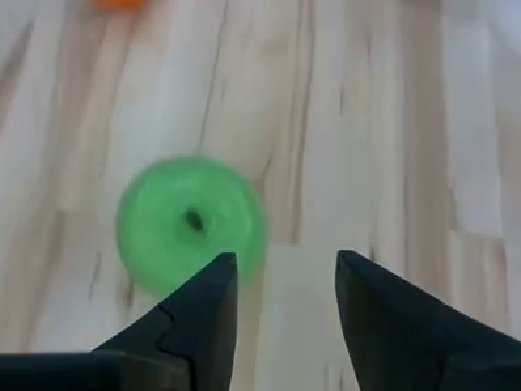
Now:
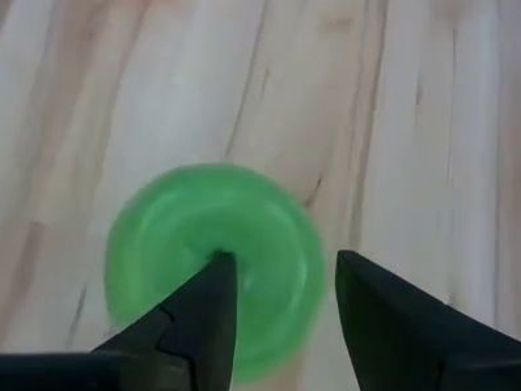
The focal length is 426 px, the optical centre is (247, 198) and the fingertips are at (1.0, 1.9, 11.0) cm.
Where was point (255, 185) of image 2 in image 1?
[220, 173]
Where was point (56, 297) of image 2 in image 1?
[79, 266]
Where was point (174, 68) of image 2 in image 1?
[154, 88]
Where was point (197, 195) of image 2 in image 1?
[178, 183]
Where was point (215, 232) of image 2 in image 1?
[193, 211]
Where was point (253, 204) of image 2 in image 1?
[218, 188]
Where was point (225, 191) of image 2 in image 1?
[198, 179]
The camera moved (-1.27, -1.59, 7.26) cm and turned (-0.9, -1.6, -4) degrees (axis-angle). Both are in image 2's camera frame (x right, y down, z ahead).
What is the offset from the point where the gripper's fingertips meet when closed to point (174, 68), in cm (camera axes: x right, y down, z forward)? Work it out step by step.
Same point in image 1: (154, 88)
Lens distortion: small, but the shift is too small to rely on once the turn is undone
Depth by eye ≈ 21.9 cm
Right of the camera = (x − centre x) × depth / focal length = (174 − 247) × 21.9 / 426 = -3.8 cm
Down from the camera = (y − centre y) × depth / focal length = (68 − 198) × 21.9 / 426 = -6.7 cm
Offset = (right, down, depth) − fingertips = (-3.8, -6.7, 21.9) − (1.0, 1.9, 11.0) = (-4.8, -8.6, 10.9) cm
Between the fingers? no
